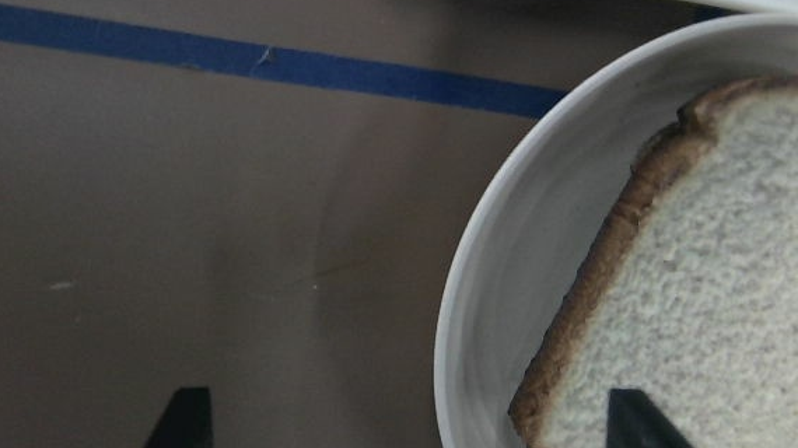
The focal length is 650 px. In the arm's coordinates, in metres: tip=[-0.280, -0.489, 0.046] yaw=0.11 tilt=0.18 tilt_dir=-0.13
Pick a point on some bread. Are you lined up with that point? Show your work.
Bread: pixel (678, 310)
Where the gripper would land: (366, 326)
Offset right in the picture ≈ 0.088 m
Offset up in the picture ≈ 0.009 m
Picture right, in the arm's axes = (cos(yaw), sin(yaw)) = (cos(0.11), sin(0.11)) = (0.994, 0.110)
Picture up, in the arm's axes = (-sin(yaw), cos(yaw)) = (-0.110, 0.994)
Move = offset right × picture right + offset up × picture up = 0.088 × (0.994, 0.110) + 0.009 × (-0.110, 0.994) = (0.086, 0.019) m
Goal = tip + move = (-0.280, -0.489) + (0.086, 0.019) = (-0.194, -0.470) m
Length of the move = √(0.086² + 0.019²) = 0.088 m
Lined up (within 0.02 m)? 0.088 ≥ 0.02, so no
